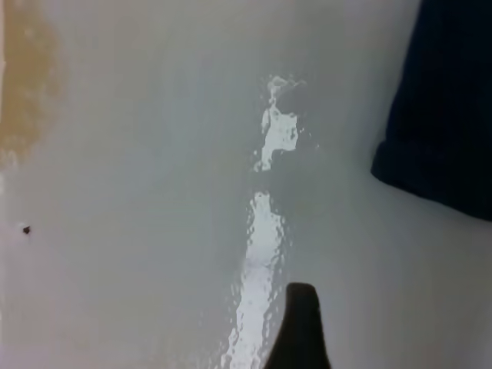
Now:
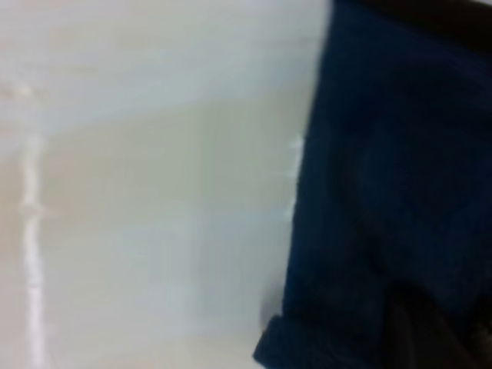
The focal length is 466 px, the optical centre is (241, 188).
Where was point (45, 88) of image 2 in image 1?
out of view
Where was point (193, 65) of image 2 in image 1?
out of view
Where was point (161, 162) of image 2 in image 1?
out of view
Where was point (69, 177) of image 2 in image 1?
out of view
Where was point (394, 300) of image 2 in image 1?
on the gripper
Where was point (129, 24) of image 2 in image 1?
out of view
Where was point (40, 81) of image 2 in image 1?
out of view
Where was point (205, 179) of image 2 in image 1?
out of view
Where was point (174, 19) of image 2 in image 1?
out of view
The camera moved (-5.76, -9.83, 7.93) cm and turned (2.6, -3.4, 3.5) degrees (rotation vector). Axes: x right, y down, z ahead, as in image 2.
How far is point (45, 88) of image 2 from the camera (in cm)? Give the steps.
In image 1: out of view, so can't triangulate
Depth: about 14.6 cm
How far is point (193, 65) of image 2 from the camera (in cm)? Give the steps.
In image 1: out of view, so can't triangulate
Depth: about 13.9 cm
